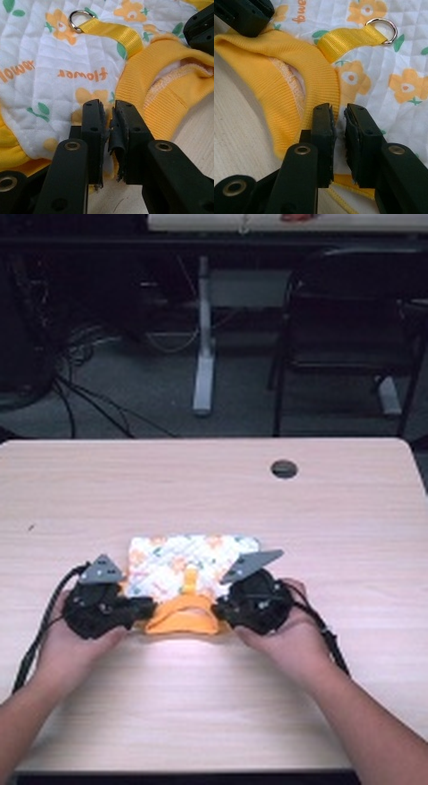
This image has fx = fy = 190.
How far from the camera would you say the yellow strap at pixel <111, 34> is, in cm? Just the number. -> 13.6
Is point <103, 90> nearer to the camera than the collar at pixel <165, 93>, or the other way round? -> point <103, 90>
Checking: how far is point <134, 72> from my camera right now, in cm? Just the number. -> 12.6
farther from camera: point <205, 118> or point <103, 109>? -> point <205, 118>
